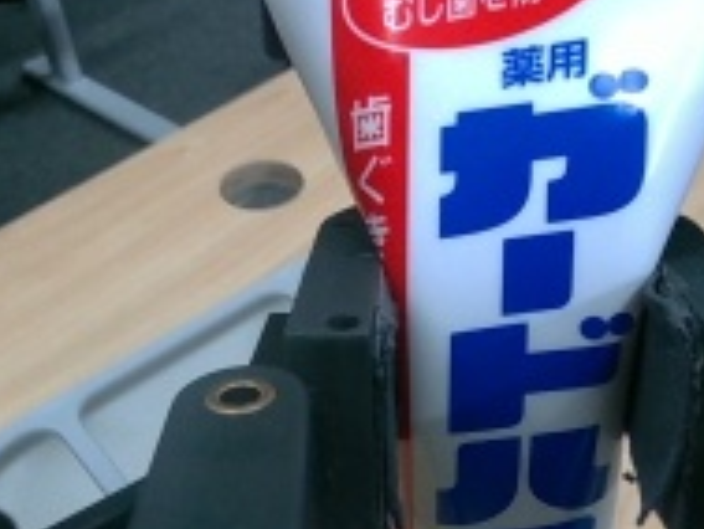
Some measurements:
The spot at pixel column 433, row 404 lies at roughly 0.09 m from the camera.
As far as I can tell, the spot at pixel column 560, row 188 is 0.08 m from the camera.
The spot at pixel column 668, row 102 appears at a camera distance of 0.08 m.
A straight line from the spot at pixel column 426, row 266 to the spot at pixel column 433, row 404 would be 0.02 m long.
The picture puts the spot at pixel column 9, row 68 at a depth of 2.00 m.
